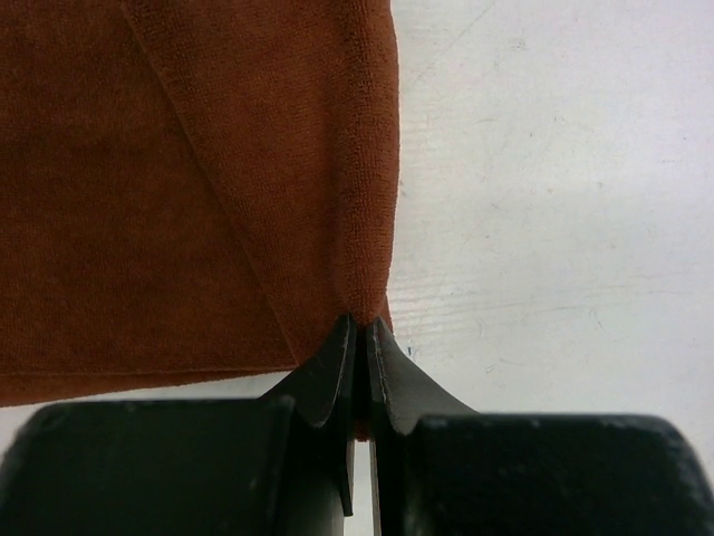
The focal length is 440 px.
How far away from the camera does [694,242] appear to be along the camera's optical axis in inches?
9.00

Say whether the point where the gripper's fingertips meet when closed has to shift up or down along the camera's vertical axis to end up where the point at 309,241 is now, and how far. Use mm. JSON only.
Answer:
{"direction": "up", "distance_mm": 30}

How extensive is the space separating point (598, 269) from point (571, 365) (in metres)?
0.051

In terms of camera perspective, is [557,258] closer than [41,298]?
No

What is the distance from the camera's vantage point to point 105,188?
15.9cm

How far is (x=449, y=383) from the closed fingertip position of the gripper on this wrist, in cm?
8.3

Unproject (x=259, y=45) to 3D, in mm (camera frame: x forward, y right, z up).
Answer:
(146, -36, 77)

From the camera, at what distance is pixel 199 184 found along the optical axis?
6.35 inches

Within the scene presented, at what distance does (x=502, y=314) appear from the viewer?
212mm

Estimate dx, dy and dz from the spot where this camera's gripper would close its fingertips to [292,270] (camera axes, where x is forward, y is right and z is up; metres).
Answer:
(0.009, -0.025, 0.019)

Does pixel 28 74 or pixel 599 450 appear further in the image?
pixel 28 74

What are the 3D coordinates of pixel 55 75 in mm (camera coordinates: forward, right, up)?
(150, -108, 69)

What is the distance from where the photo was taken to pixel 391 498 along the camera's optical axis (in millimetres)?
63

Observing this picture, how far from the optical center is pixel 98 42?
150 mm

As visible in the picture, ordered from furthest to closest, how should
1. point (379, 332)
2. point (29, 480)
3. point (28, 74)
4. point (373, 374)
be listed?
point (28, 74)
point (379, 332)
point (373, 374)
point (29, 480)

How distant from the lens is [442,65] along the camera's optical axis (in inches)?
7.40

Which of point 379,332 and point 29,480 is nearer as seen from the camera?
point 29,480

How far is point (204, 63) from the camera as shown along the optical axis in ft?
0.484

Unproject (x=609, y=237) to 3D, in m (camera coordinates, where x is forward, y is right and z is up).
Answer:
(0.218, 0.122, 0.019)

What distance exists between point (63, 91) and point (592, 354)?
25.9 cm

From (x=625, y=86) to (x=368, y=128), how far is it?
144 mm

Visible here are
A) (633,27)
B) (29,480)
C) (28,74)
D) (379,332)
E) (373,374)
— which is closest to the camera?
(29,480)

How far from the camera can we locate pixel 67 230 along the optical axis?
160 mm

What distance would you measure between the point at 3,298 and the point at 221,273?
7.9cm

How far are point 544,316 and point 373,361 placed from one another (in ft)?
0.475

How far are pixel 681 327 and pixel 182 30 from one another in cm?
27.3

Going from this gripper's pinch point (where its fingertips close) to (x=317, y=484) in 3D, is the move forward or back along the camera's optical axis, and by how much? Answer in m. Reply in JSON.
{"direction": "back", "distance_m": 0.092}
